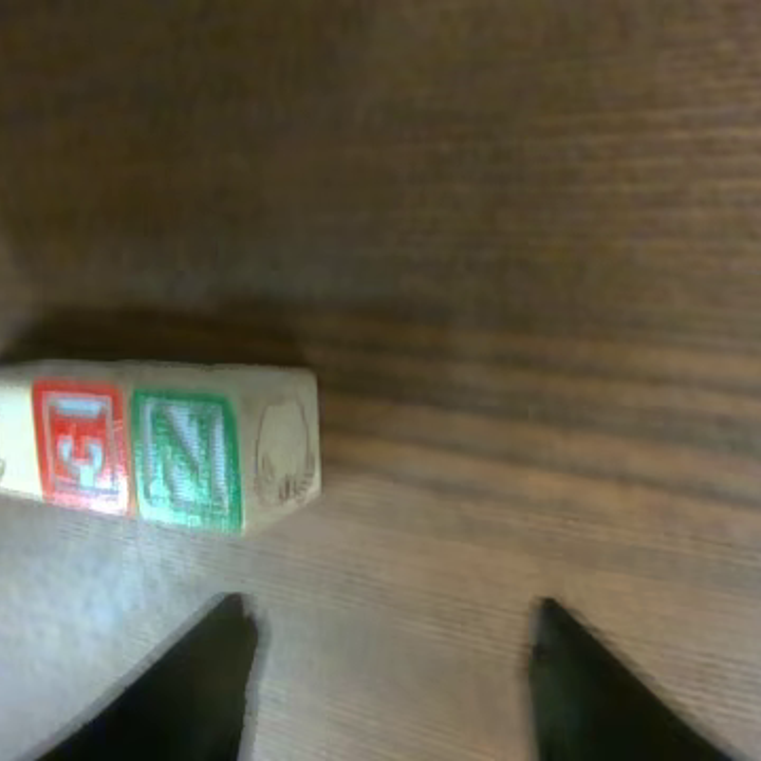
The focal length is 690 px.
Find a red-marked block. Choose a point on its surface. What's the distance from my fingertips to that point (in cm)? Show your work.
Where the fingertips would meet: at (385, 630), depth ~ 9.5 cm
Red-marked block: at (77, 409), depth ~ 15.5 cm
Forward = object depth - fingertip depth = 15.5 - 9.5 = 6.0 cm
Right of the fingertips ~ -7.0 cm
Down from the fingertips ~ -2.8 cm
Straight-line distance = sqrt(forward**2 + right**2 + down**2) = sqrt(6.0**2 + (-7.0)**2 + (-2.8)**2) = 9.6 cm
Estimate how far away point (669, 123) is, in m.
0.123
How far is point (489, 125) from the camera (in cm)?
13.7
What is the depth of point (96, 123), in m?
0.184
